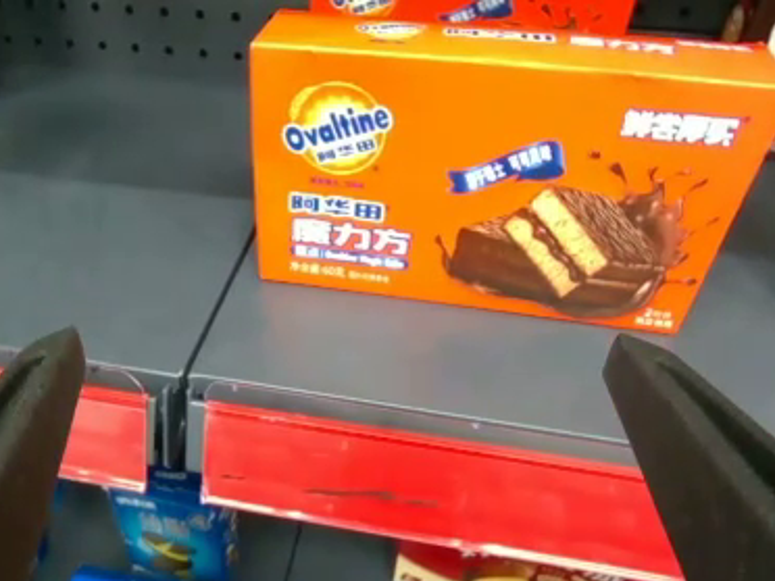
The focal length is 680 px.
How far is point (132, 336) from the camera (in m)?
0.273
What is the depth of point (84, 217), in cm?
33.8
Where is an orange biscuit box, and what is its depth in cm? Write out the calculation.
Pixel: (513, 155)
Edge pixels: (255, 156), (746, 191)
Size in the image = √((746 − 255)² + (191 − 156)²) = 492 px
Real size ≈ 17.2 cm
Depth = focal length × real size ÷ size in the image = 680 × 17.2 ÷ 492 = 23.8 cm
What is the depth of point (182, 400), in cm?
25.8
